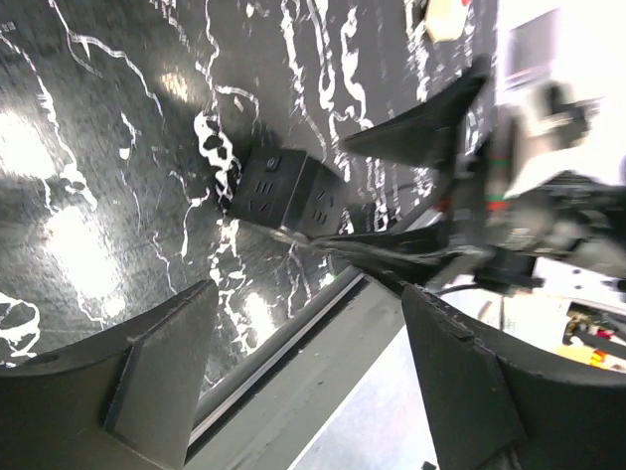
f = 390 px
The point at 426,395 has a depth from the camera of 4.5 inches.
Between the point at 81,159 and the point at 320,246, the one closer to the camera is the point at 81,159.
The straight-line distance between the point at 454,233 and the point at 105,212 is 7.7 inches.
The point at 320,246 and the point at 95,180 are 5.7 inches apart.
The camera's distance to the point at 95,180 comes out to 8.7 inches.
Comparing the point at 454,233 and the point at 123,302, the more distant object is the point at 123,302.
In this image, the depth of the point at 105,212 is roughly 9.0 inches.
Measured in 3D, the distance from the point at 123,302 to the point at 426,395 is 8.0 inches.
